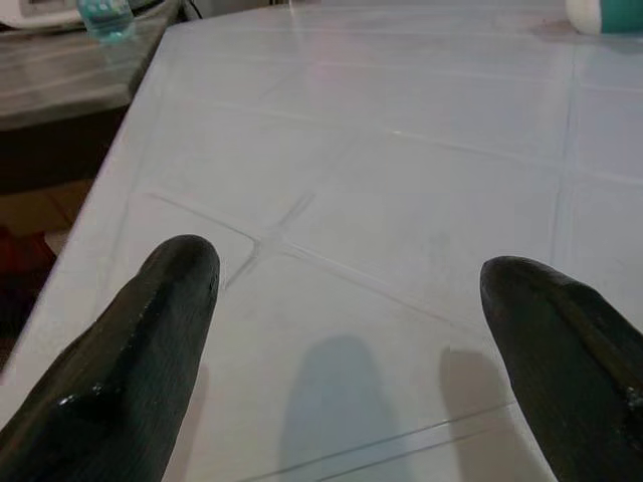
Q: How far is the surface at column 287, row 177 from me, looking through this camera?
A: ~8.0 inches.
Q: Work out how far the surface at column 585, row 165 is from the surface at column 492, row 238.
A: ~2.7 inches.
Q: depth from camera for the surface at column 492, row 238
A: ~6.0 inches.
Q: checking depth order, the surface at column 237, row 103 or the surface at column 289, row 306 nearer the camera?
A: The surface at column 289, row 306.
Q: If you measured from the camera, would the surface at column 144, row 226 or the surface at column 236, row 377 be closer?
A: The surface at column 236, row 377.
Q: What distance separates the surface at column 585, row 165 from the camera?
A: ~7.2 inches.
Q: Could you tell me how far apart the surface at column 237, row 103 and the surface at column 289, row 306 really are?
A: ~7.8 inches.
